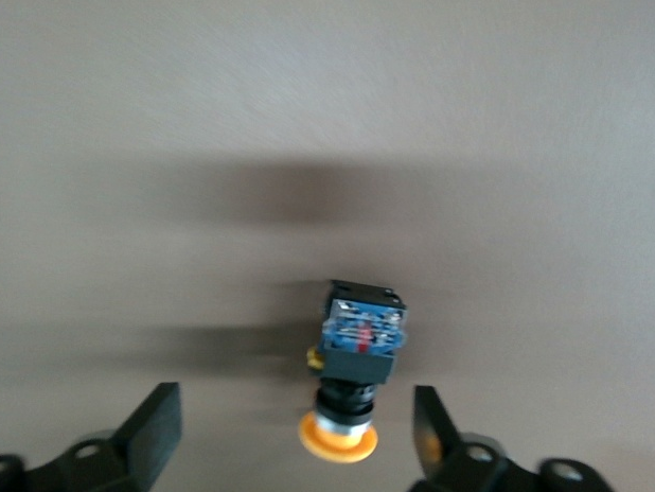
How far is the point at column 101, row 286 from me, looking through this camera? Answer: The camera is 0.203m from the point at column 101, row 286.
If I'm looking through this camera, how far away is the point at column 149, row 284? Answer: Close to 0.204m.
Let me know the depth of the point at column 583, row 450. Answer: Close to 0.243m.
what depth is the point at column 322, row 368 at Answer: The camera is 0.192m from the point at column 322, row 368.
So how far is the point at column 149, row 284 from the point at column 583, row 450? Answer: I get 0.266m.
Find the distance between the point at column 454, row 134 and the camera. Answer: 0.194m.
